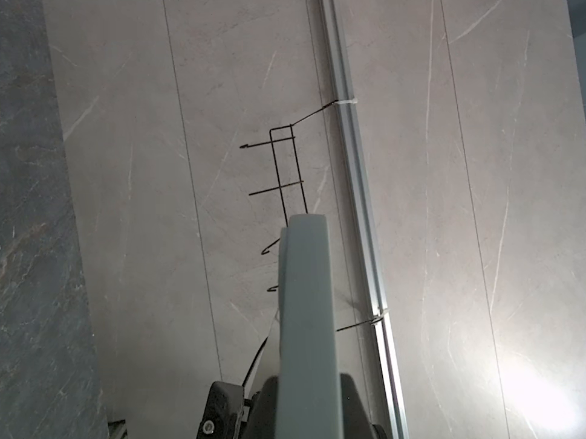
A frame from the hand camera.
Depth of pixel (x=259, y=47) from the viewer? Answer in a sentence. Judging by eye, pixel (x=259, y=47) is 71.2 cm from the camera.
What distance is pixel (x=35, y=17) from the camera at? Answer in a sentence. The z-distance from the camera to pixel (x=35, y=17) is 60.9 cm.
What's the depth to pixel (x=62, y=412)? Answer in a sentence. Pixel (x=62, y=412) appears at a camera distance of 58.4 cm.
